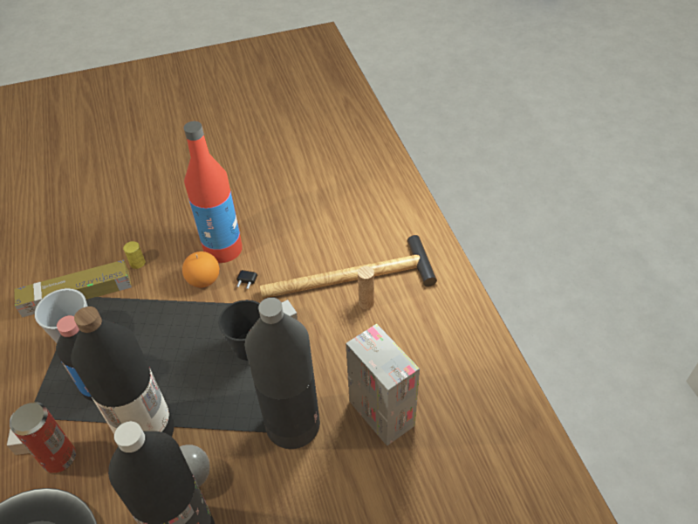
Estimate, in the real 3D scene, the distance from the cup at 238,324 to the bottle at 210,199. In m, please.
0.22 m

camera to the cylinder at 134,255 distance pls
In m, please.
1.33 m

Quick one: depth of the hammer at 351,273 (m)?
1.30 m

From this vantage point, how far off is the bottle at 210,199 (m)?
1.23 m

Tell me which of the surface at 582,479 and the cup at 238,324 sits nearer to the lens.
the surface at 582,479

does the camera sit more than 1.7 m from the surface at 10,335
no

Depth estimate for the surface at 26,131, please. In m, please.
1.65 m

